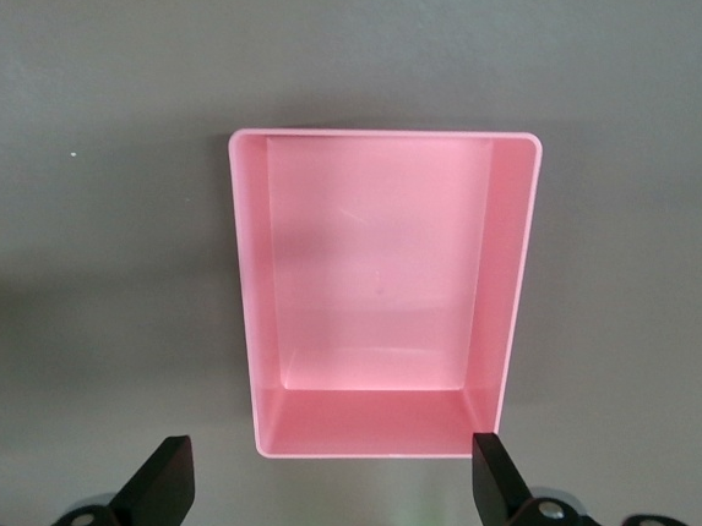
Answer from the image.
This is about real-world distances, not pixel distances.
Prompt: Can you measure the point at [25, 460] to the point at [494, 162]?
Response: 67.1 cm

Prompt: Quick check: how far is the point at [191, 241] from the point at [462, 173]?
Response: 28.4 cm

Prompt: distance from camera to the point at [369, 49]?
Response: 42.6 cm

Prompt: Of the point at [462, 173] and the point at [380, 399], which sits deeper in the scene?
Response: the point at [380, 399]

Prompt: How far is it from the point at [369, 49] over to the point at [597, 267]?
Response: 32.6 cm

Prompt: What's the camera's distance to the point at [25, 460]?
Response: 60.5 cm

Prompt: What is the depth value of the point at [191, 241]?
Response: 49.6 cm

